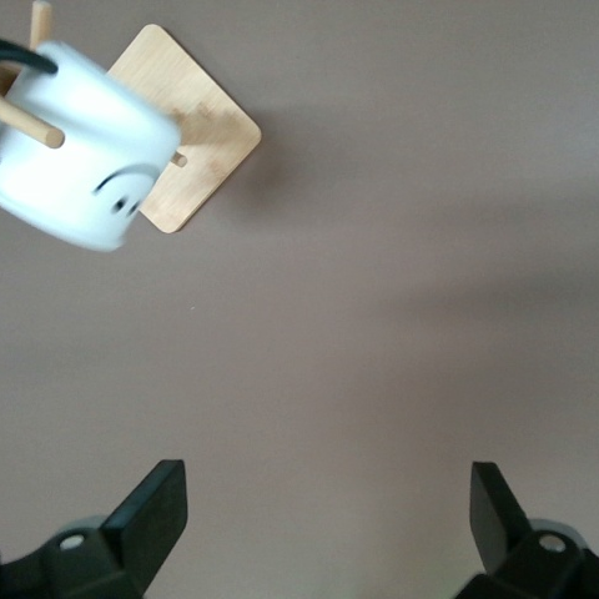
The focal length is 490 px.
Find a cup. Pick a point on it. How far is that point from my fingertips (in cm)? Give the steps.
Where the fingertips would meet: at (329, 487), depth ≈ 16.4 cm
Cup: at (82, 190), depth ≈ 25.6 cm
Ahead = object depth − fingertip depth = 25.6 − 16.4 = 9.2 cm
Right of the fingertips ≈ -13.7 cm
Down from the fingertips ≈ -12.3 cm
Total distance = √(ahead² + right² + down²) = √(9.2² + (-13.7)² + (-12.3)²) = 20.6 cm
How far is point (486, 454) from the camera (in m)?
0.618
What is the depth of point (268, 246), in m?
0.558
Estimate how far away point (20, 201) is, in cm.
24.9
